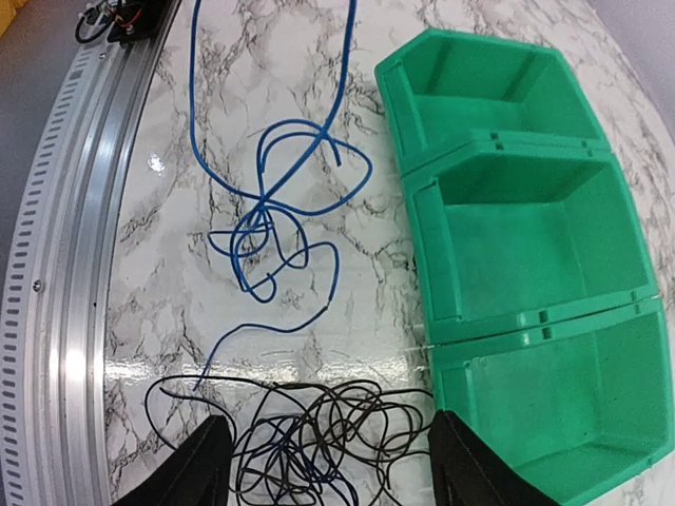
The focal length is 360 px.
Let me check the distance from the metal rail located at (63,274) to the surface at (268,187). Reply in plain English.
Answer: The Euclidean distance from the metal rail located at (63,274) to the surface at (268,187) measures 19.3cm.
Let me know the depth of the metal rail located at (63,274). Reply in plain English.
Answer: The distance between the lens and the metal rail located at (63,274) is 25.2cm.
Check: the surface at (291,123) nearer than 20cm to camera?
Answer: No.
Estimate depth: the surface at (239,228). Reply in plain English.
Answer: The camera sees the surface at (239,228) at a depth of 27.3cm.
Next: the surface at (529,104) or the surface at (88,311), which is closer to the camera? Reply in plain English.
Answer: Of the surface at (529,104) and the surface at (88,311), the shallower in depth is the surface at (88,311).
Taking depth into account, what's the distance between the surface at (88,311) and the surface at (415,114)? Reply in plain English.
Answer: The surface at (88,311) and the surface at (415,114) are 30.1cm apart.
Depth of the surface at (27,399) from the viewer? Reply in plain English.
Answer: The photo places the surface at (27,399) at a depth of 21.6cm.
